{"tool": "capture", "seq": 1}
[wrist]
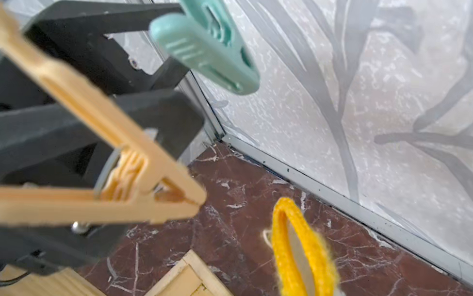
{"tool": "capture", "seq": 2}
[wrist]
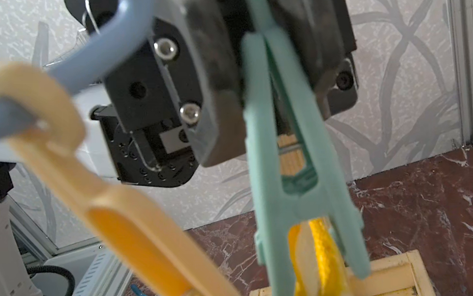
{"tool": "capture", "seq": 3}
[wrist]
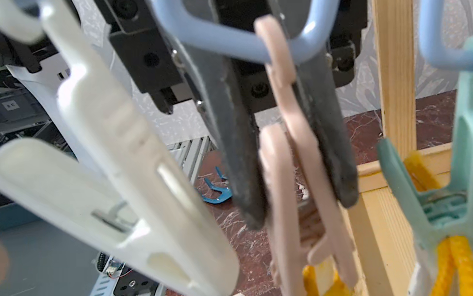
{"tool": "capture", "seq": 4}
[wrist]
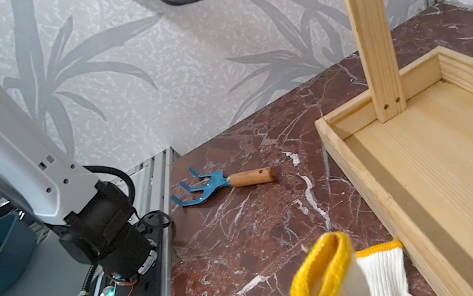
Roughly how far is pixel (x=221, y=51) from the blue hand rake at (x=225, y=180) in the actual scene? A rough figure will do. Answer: approximately 292mm
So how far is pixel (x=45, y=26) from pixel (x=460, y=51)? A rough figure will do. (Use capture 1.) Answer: approximately 259mm
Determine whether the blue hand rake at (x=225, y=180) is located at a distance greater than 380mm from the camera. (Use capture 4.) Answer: yes
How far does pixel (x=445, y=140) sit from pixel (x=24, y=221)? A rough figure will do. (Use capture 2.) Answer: approximately 961mm
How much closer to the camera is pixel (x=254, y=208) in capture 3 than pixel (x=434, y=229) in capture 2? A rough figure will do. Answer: 376mm
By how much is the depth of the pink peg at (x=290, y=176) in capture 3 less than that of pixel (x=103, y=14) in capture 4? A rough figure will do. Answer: 618mm
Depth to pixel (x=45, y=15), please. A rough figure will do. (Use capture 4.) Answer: approximately 684mm
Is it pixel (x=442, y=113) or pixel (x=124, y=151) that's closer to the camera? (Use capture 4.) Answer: pixel (x=442, y=113)
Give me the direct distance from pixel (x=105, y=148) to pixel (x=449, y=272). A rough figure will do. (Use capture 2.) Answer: approximately 426mm
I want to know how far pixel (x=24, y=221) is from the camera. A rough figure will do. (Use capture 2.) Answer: approximately 884mm
